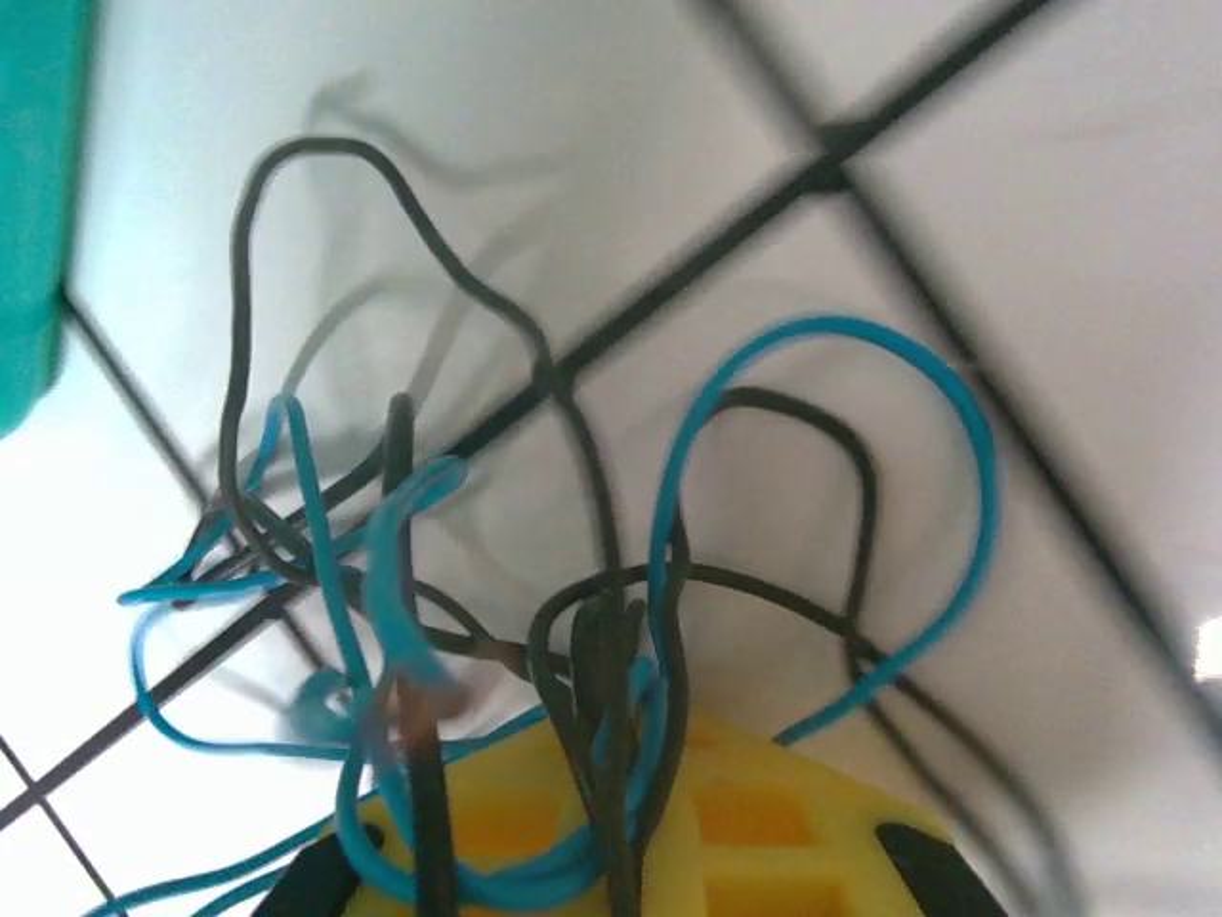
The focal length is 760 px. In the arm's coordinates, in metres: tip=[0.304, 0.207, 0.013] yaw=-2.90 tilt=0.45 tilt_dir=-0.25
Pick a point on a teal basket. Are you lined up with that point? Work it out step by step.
Teal basket: pixel (44, 33)
Spot straight below the gripper: (641, 724)
Error right in the image ≈ -0.075 m
Error up in the image ≈ 0.086 m
Image right, in the arm's axes = (cos(yaw), sin(yaw)) = (cos(-2.90), sin(-2.90)) = (-0.971, -0.239)
Image up, in the arm's axes = (-sin(yaw), cos(yaw)) = (0.239, -0.971)
Move = error right * image right + error up * image up = -0.075 * (-0.971, -0.239) + 0.086 * (0.239, -0.971) = (0.093, -0.066) m
Target = tip + move = (0.304, 0.207) + (0.093, -0.066) = (0.397, 0.141) m
Length of the move = sqrt(0.093^2 + (-0.066)^2) = 0.114 m
Lined up (within 0.02 m)? 0.114 >= 0.02, so no
